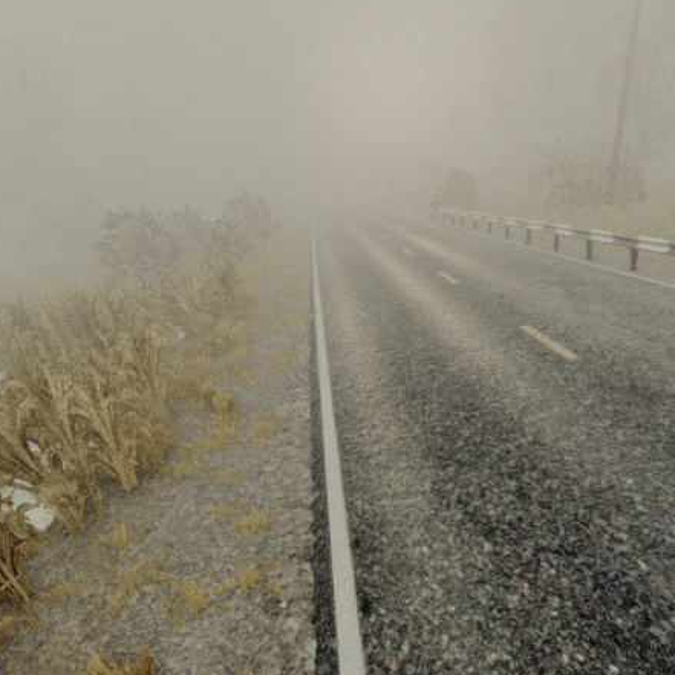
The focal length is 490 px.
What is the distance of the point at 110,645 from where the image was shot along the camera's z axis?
3762 mm

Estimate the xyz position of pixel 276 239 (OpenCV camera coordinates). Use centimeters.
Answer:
(-413, -643, 3230)

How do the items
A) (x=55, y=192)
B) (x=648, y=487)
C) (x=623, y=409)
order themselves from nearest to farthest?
1. (x=648, y=487)
2. (x=623, y=409)
3. (x=55, y=192)

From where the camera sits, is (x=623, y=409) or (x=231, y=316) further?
(x=231, y=316)

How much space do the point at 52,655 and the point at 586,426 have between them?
553 cm

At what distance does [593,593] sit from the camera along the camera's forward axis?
3474 millimetres

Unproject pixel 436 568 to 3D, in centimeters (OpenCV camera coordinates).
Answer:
(78, 184, 389)

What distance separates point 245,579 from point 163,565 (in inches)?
39.3

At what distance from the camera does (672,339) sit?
298 inches

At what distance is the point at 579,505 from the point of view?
432 cm

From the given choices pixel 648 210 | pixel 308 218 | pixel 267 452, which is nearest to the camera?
pixel 267 452

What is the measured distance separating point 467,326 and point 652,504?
17.8 ft

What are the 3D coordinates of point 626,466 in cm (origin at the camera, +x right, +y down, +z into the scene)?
(270, 122, 475)

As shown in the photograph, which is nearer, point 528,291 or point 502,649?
point 502,649

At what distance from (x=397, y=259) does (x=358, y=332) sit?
829 centimetres

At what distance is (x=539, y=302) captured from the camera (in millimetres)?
10273

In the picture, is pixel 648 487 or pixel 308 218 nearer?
pixel 648 487

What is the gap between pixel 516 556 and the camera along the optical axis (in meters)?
3.89

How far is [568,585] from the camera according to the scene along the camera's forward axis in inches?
140

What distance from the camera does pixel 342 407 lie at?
7.00 meters

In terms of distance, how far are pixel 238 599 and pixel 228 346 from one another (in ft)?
25.4
